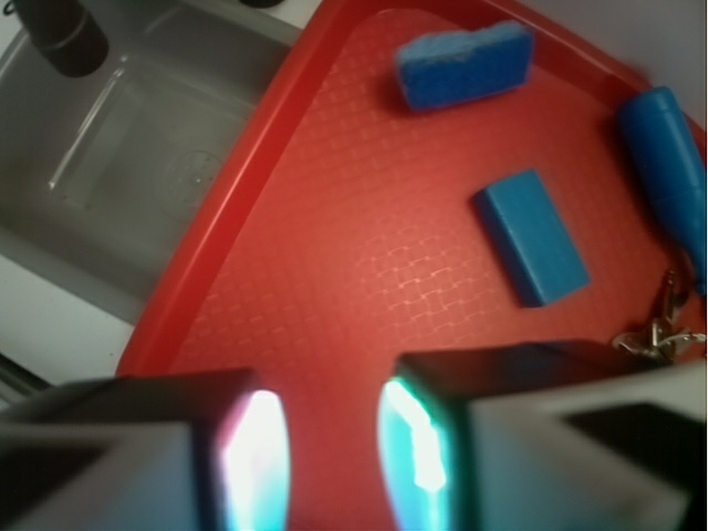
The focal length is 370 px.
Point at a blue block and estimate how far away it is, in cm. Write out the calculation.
Pixel: (524, 226)
Endpoints: (501, 180), (560, 298)
Size in the image = √((560 − 501)² + (298 − 180)²) = 132 px
True size ≈ 6.1 cm
Depth = focal length × true size ÷ size in the image = 370 × 6.1 ÷ 132 = 17.1 cm
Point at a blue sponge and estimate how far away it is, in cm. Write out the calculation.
Pixel: (454, 66)
Endpoints: (461, 31), (472, 99)
Size in the image = √((472 − 461)² + (99 − 31)²) = 69 px
True size ≈ 3.3 cm
Depth = focal length × true size ÷ size in the image = 370 × 3.3 ÷ 69 = 17.7 cm
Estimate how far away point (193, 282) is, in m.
0.164
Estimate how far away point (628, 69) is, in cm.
18.9
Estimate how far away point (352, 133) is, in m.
0.188
